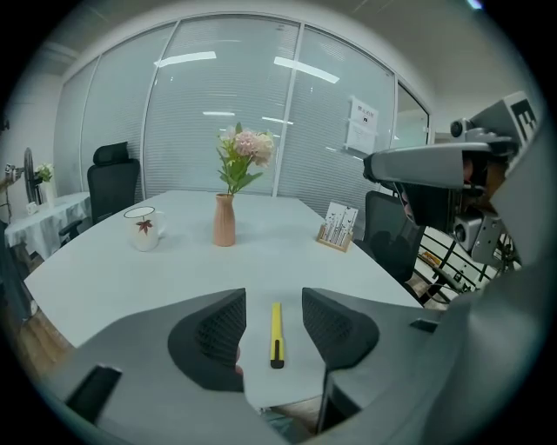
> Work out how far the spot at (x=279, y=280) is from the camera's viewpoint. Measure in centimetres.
25.3 centimetres
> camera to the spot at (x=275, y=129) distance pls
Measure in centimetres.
82.7 centimetres
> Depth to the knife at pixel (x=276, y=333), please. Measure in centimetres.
14.8 centimetres
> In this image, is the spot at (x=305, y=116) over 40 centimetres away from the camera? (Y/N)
Y
